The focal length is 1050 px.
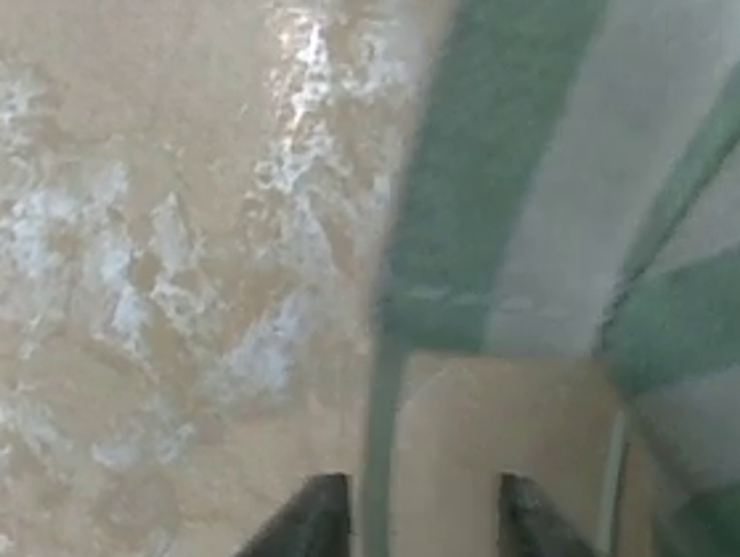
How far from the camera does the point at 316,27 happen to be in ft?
0.80

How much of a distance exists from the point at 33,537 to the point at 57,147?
8.4 centimetres

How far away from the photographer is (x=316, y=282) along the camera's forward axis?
237 millimetres

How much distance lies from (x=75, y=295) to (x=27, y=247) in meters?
0.01

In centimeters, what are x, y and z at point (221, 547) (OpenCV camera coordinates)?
(-3.3, 5.9, 22.7)

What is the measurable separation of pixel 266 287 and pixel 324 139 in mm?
36

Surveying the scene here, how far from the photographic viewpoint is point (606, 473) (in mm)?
240

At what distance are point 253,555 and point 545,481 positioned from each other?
0.460 feet

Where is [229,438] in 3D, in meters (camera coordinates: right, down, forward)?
(-0.031, 0.036, 0.230)

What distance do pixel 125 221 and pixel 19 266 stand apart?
24 millimetres

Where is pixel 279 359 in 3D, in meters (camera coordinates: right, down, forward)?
(-0.020, 0.018, 0.234)

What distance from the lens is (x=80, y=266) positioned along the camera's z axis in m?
0.23

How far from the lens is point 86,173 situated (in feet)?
0.77

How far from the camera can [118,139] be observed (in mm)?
235

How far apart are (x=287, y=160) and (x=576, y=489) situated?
100 millimetres

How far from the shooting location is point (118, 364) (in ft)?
0.75

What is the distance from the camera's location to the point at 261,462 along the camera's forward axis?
9.08 inches

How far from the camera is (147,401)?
22.9 centimetres
